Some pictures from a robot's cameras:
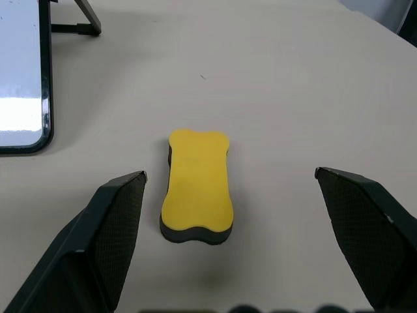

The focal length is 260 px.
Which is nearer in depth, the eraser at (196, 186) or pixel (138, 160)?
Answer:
I'd say the eraser at (196, 186).
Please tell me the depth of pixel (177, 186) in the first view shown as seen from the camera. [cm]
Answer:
13.2 cm or so.
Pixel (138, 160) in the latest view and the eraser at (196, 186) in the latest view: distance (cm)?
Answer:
Estimated: 4.5 cm.
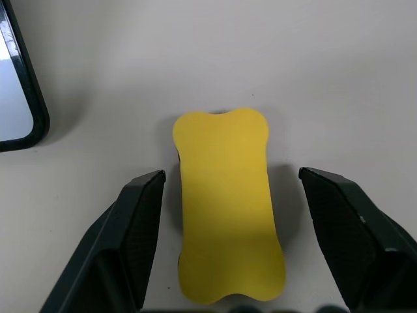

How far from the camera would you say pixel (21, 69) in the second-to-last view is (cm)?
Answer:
About 15.3 cm from the camera.
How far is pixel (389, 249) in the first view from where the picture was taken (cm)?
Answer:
Looks like 6.3 cm.
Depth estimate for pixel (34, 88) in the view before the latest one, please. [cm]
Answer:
Roughly 15.3 cm from the viewpoint.
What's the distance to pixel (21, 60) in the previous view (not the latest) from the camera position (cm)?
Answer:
Estimated at 15.4 cm.
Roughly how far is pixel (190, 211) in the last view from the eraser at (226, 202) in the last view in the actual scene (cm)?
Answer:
Roughly 1.3 cm.
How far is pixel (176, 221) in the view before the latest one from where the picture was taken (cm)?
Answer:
Its depth is about 11.9 cm.
